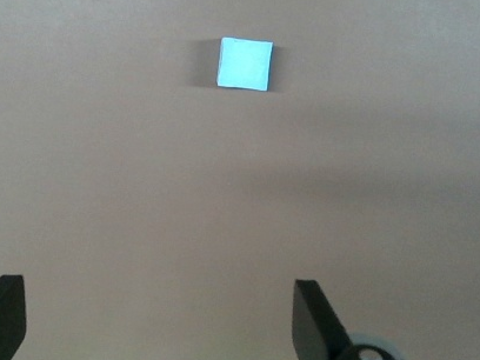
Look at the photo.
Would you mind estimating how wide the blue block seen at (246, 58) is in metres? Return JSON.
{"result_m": 0.061}
